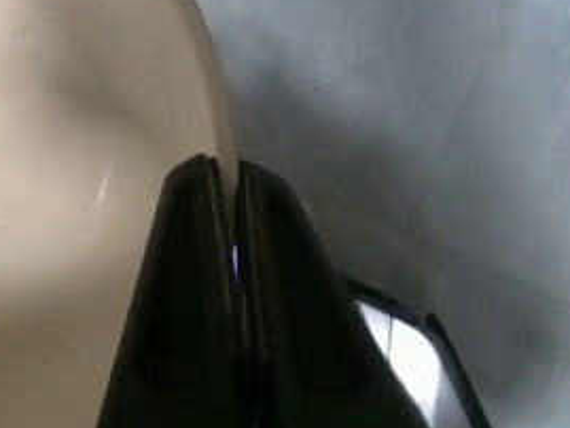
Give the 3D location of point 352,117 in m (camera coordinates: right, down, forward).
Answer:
(0.061, -0.092, 0.677)

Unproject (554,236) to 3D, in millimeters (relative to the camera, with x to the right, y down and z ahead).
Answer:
(237, 20, 669)

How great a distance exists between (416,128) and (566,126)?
0.418 ft

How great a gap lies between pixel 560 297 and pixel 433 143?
7.07 inches

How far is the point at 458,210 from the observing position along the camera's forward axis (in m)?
0.676

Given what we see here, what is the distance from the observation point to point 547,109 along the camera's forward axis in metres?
0.659

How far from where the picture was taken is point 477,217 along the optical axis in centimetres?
67.5

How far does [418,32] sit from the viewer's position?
0.663m

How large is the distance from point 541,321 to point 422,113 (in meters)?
0.218

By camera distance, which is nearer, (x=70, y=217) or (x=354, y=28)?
(x=70, y=217)

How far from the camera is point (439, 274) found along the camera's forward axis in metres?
0.684

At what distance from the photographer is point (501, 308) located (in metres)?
0.681

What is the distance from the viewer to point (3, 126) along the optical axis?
0.591ft

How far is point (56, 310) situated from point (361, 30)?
54.3 centimetres

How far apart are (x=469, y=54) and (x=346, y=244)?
8.22 inches

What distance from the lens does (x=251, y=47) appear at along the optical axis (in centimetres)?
67.9

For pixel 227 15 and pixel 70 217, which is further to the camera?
pixel 227 15

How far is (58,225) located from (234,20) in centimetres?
53.2

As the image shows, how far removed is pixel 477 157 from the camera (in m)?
0.669

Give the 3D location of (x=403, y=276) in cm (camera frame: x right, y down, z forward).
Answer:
(10.9, 6.0, 68.8)
